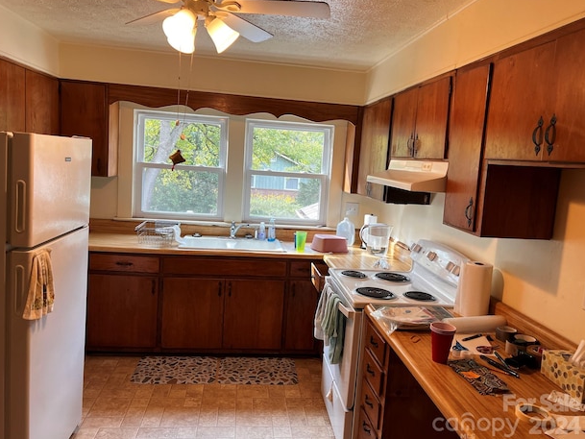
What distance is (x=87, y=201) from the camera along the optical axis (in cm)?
246

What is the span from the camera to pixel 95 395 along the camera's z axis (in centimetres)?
292

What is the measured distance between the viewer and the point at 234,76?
3.71 meters

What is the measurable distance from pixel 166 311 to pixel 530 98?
2.78m

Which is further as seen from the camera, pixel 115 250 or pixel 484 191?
pixel 115 250

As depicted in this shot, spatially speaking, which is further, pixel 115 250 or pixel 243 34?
pixel 115 250

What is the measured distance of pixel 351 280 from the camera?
2.63 metres

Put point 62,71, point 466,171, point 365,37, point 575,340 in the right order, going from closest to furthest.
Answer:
point 575,340, point 466,171, point 365,37, point 62,71

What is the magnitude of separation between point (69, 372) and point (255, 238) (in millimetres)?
1905

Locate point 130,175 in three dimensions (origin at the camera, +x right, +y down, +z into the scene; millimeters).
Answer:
(-1370, -373, 3852)

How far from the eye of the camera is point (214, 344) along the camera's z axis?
3.49 m

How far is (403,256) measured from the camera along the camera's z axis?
3355 mm

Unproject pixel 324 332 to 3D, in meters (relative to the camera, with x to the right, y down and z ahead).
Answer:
(0.18, 0.64, 2.58)

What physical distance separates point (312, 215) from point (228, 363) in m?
1.48

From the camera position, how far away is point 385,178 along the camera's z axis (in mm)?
2646

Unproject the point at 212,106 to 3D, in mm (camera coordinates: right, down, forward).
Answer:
(-649, -923, 3712)

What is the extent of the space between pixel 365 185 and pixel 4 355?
262 cm

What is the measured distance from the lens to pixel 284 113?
150 inches

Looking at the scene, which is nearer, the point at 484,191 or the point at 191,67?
the point at 484,191

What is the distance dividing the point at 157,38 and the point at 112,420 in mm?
2544

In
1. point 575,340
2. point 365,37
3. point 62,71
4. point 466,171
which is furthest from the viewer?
point 62,71

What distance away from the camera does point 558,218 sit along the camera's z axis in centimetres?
179

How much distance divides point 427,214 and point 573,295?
137 cm
